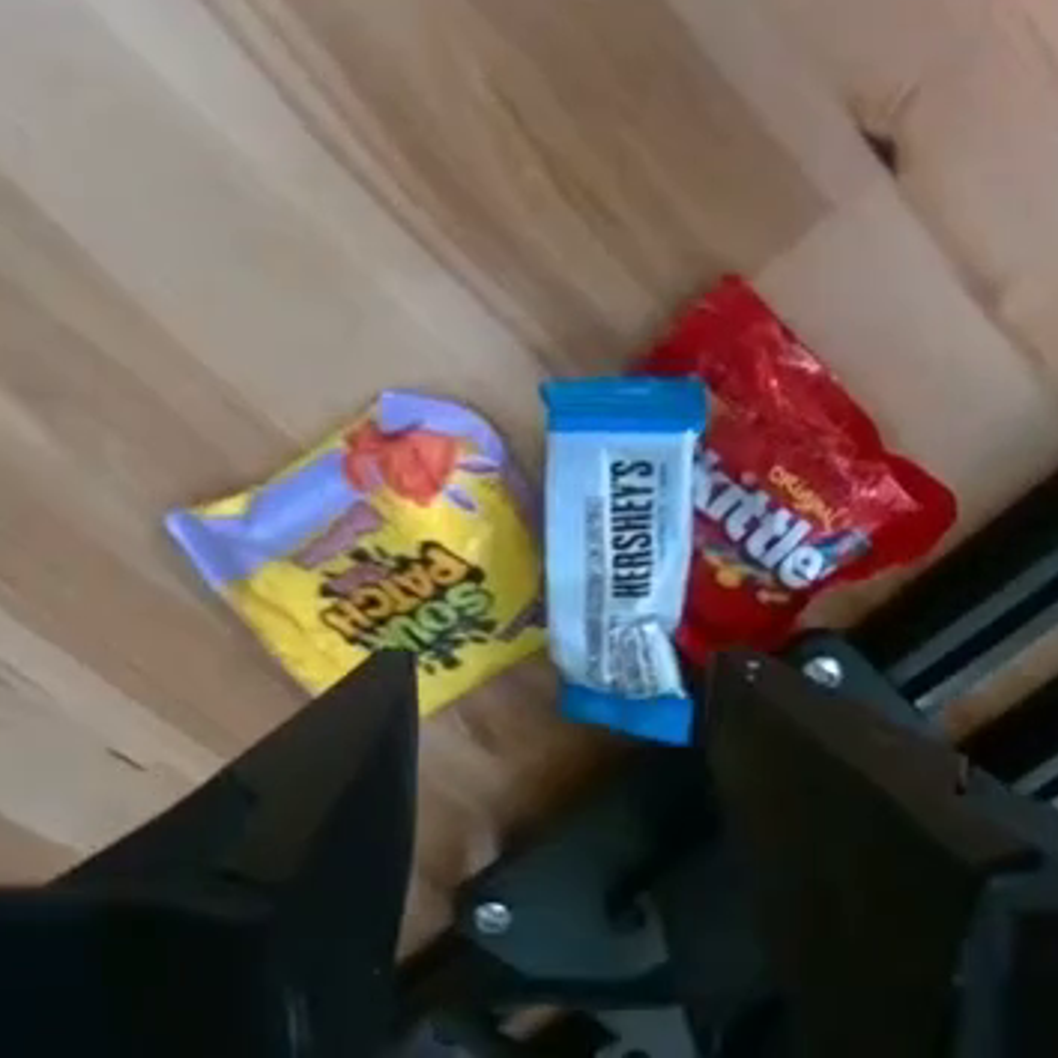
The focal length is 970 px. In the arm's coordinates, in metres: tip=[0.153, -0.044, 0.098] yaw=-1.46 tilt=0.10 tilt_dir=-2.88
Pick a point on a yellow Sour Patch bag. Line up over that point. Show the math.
Yellow Sour Patch bag: pixel (375, 566)
Going straight down, the gripper lands at: (527, 372)
Gap right in the image: about -0.034 m
Gap up in the image: about -0.041 m
Image right, in the arm's axes = (cos(yaw), sin(yaw)) = (cos(-1.46), sin(-1.46)) = (0.111, -0.994)
Image up, in the arm's axes = (-sin(yaw), cos(yaw)) = (0.994, 0.111)
Move = gap right * image right + gap up * image up = -0.034 * (0.111, -0.994) + (-0.041) * (0.994, 0.111) = (-0.045, 0.029) m
Goal = tip + move = (0.153, -0.044) + (-0.045, 0.029) = (0.108, -0.015) m
Distance to move = sqrt((-0.045)^2 + 0.029^2) = 0.054 m
Lined up already (within 0.02 m)? 0.054 >= 0.02, so no
